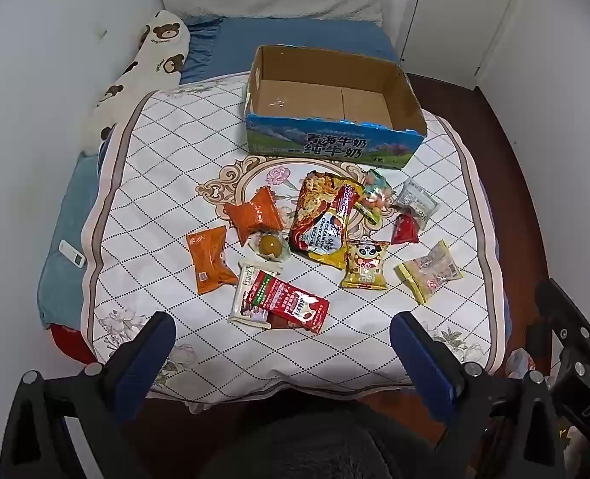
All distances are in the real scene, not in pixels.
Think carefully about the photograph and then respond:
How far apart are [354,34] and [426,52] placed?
0.748 meters

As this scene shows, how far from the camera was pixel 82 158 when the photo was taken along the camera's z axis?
2.485 ft

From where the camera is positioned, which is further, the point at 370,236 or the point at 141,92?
the point at 141,92

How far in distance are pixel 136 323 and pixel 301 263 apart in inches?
12.14

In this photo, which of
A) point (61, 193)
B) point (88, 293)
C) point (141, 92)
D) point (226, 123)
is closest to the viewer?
point (88, 293)

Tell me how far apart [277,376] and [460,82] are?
243.8 centimetres

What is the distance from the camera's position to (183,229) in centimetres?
42.3

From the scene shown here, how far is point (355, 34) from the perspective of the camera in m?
1.119

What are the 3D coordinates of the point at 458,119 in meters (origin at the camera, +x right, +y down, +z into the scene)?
(1.209, -0.861, 1.503)

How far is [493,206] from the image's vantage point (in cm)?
127.5

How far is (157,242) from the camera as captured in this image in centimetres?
41.1

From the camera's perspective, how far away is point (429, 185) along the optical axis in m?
0.485

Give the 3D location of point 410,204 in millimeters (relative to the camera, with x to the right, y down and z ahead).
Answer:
(219, -65, 465)

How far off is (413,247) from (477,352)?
0.820ft

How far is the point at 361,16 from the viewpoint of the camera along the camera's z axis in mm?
1160

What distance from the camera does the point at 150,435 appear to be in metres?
0.822

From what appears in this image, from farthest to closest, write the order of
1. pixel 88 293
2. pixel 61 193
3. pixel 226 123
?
1. pixel 61 193
2. pixel 226 123
3. pixel 88 293

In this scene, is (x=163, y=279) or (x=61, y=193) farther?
(x=61, y=193)

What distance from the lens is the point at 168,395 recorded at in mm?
349

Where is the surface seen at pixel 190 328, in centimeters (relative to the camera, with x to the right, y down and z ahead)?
(-17.2, 15.0, 39.5)

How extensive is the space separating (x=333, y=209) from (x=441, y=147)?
31.5 centimetres

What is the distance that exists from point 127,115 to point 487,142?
2.101 metres
